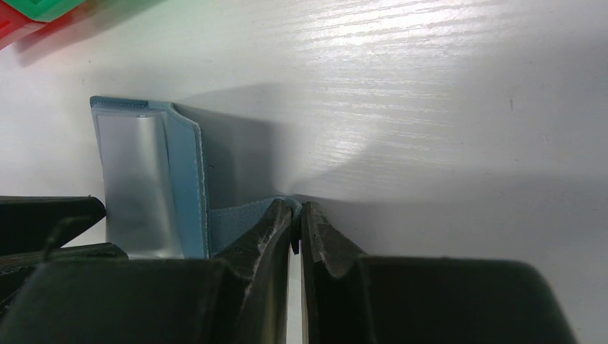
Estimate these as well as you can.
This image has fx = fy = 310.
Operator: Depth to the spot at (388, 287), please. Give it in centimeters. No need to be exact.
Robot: From the viewpoint of this photo, the spot at (388, 287) is 3 centimeters away.
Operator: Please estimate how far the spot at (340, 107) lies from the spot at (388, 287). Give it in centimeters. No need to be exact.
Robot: The segment joining the spot at (340, 107) and the spot at (388, 287) has a length of 11 centimeters.
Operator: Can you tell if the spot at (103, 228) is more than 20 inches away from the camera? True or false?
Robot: False.
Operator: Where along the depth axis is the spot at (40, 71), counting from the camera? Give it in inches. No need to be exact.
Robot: From the viewpoint of this photo, the spot at (40, 71) is 10 inches away.
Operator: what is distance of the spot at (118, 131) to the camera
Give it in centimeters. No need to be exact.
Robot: The range from the camera to the spot at (118, 131) is 19 centimeters.
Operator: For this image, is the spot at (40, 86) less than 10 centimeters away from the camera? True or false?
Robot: False.
